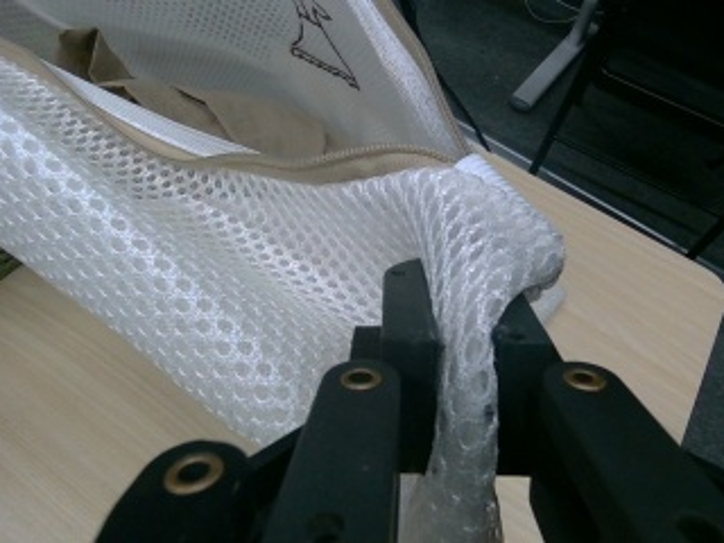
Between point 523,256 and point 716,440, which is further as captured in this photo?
point 716,440

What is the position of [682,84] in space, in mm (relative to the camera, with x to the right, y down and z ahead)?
(618, -361, 895)

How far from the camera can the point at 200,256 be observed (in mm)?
160

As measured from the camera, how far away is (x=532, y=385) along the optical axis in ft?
0.257

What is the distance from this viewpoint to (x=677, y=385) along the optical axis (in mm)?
389

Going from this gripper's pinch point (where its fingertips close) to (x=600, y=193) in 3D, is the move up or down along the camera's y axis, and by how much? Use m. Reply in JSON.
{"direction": "up", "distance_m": 0.220}

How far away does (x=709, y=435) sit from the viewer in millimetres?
970

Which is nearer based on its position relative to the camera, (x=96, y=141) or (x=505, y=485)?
(x=96, y=141)

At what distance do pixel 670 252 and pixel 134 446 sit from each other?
1.608 feet

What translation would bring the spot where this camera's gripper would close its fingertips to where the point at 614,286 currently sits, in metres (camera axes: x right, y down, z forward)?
(0.214, 0.007, 0.323)

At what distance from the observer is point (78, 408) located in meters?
0.376

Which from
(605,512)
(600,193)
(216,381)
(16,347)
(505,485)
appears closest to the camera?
(605,512)

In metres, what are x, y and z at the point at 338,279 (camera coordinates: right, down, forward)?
(-0.008, 0.003, 0.166)

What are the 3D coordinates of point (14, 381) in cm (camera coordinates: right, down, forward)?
(-25.7, 8.2, 38.5)

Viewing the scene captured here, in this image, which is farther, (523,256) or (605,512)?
(523,256)

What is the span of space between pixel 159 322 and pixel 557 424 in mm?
119

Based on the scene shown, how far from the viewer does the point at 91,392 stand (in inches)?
15.03

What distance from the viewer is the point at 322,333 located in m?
0.148

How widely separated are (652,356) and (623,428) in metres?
0.408

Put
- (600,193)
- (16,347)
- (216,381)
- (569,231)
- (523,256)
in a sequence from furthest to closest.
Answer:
(600,193), (569,231), (16,347), (216,381), (523,256)

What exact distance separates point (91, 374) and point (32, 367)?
1.74 inches

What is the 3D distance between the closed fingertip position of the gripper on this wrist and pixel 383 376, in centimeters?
4.1

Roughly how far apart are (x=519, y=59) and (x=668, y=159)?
55.4 centimetres

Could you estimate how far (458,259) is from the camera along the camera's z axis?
99 millimetres

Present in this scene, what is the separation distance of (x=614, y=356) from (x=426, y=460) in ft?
1.240

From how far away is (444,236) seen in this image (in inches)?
4.38

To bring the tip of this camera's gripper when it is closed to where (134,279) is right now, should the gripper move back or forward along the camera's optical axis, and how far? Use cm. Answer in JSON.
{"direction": "forward", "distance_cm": 4.2}
